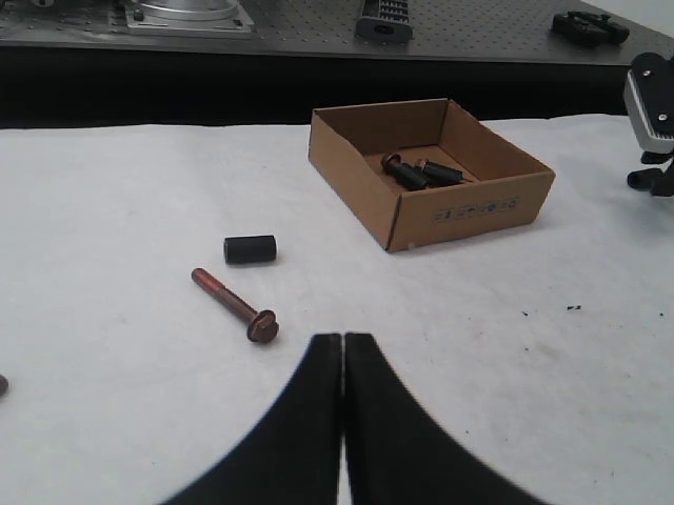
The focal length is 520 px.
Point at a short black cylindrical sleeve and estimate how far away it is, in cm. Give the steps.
Position in the image: (250, 248)
Opposite edges: (223, 251), (276, 249)
Span in the image = √((276 - 223)² + (251 - 249)²) = 53 px
Actual span ≈ 3.4 cm
Depth = focal length · actual span / span in the image = 520 · 3.4 / 53 = 33.4 cm
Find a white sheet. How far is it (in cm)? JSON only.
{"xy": [105, 188], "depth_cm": 39.6}
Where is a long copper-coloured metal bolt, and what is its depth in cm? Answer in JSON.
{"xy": [233, 305], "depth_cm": 30.3}
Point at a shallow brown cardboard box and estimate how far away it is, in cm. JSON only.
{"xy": [474, 210], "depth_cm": 39.6}
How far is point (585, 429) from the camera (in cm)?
27.8
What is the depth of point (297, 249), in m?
0.369
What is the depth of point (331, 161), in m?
0.437
